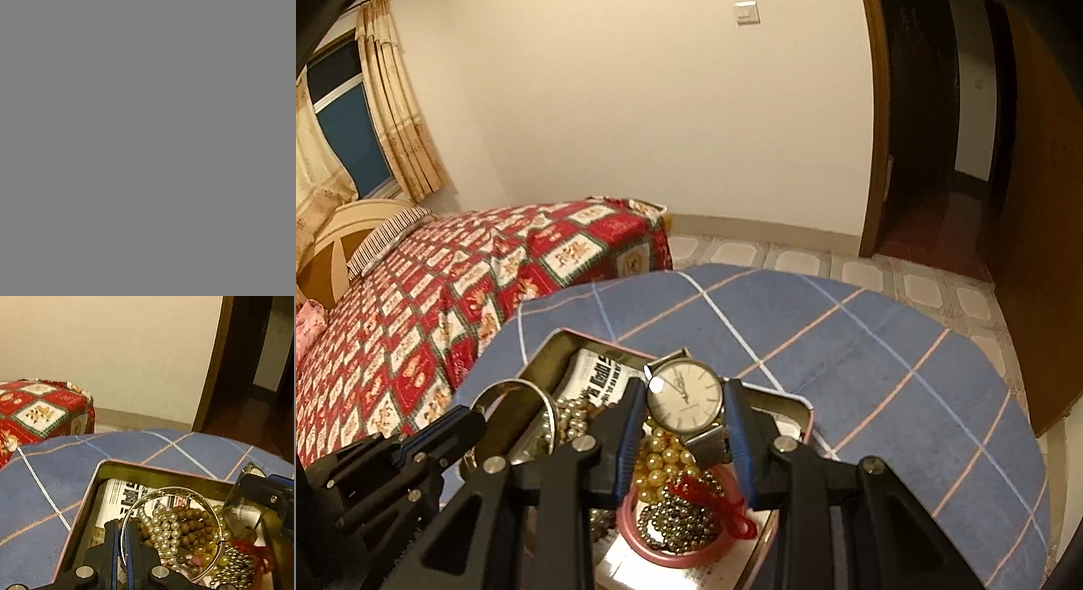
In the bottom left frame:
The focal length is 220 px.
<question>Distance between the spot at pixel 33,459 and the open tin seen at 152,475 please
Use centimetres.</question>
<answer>roughly 14.1 centimetres</answer>
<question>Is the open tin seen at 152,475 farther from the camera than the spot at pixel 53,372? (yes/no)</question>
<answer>no</answer>
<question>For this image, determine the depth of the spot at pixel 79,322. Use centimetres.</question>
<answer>Looks like 111.8 centimetres.</answer>
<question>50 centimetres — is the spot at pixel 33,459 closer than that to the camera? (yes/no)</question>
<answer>yes</answer>
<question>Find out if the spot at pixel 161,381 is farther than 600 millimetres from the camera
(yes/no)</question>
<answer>yes</answer>
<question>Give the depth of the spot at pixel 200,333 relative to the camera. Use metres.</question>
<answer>Approximately 1.122 metres.</answer>
